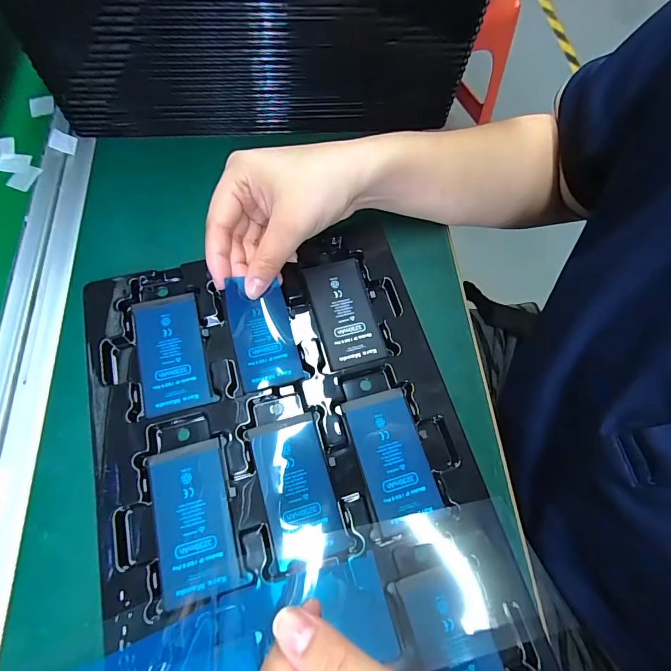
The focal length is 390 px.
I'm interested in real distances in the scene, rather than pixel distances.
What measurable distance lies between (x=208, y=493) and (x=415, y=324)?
0.177 metres

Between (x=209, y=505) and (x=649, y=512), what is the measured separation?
9.22 inches

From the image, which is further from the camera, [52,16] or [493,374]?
[493,374]

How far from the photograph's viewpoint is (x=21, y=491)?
0.242m

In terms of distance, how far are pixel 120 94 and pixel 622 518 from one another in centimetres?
44.7

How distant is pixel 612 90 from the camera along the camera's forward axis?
0.795 ft

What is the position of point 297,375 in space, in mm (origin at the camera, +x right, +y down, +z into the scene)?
(-26, 28, 275)

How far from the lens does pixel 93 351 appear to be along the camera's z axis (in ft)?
0.860

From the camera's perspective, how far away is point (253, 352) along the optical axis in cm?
27.8

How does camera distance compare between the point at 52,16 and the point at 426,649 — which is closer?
the point at 426,649

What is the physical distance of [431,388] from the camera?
0.267m

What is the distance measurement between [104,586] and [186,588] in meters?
0.043

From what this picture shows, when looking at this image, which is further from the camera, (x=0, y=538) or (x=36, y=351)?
(x=36, y=351)

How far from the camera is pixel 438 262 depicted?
1.062 feet

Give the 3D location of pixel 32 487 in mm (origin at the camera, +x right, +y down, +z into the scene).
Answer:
(-186, 93, 242)

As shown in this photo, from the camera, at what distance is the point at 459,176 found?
0.972ft

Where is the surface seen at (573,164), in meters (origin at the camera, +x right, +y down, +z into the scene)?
(0.167, -0.120, 0.276)

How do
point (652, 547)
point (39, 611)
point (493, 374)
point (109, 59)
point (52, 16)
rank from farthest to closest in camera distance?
point (493, 374) → point (109, 59) → point (52, 16) → point (39, 611) → point (652, 547)

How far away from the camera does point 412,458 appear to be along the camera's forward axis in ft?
0.845

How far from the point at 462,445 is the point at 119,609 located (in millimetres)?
214

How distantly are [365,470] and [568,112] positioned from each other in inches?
11.52

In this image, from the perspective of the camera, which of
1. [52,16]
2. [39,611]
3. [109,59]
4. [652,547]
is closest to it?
[652,547]

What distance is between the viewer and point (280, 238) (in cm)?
25.2
